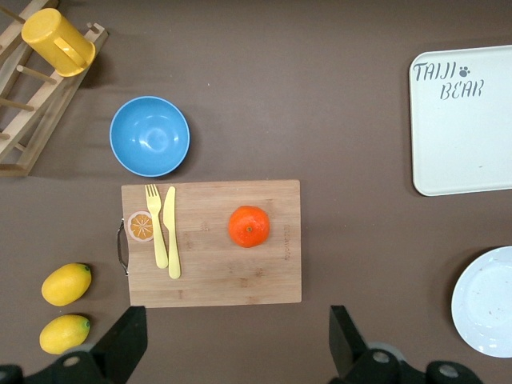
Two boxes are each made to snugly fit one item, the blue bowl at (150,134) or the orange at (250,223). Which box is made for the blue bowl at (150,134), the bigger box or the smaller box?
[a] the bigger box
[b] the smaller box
a

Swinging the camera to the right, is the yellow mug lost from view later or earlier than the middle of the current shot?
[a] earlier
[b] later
a

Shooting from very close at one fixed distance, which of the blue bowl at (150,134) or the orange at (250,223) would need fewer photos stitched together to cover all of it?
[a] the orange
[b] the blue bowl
a

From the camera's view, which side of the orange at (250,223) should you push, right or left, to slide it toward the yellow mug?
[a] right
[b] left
a

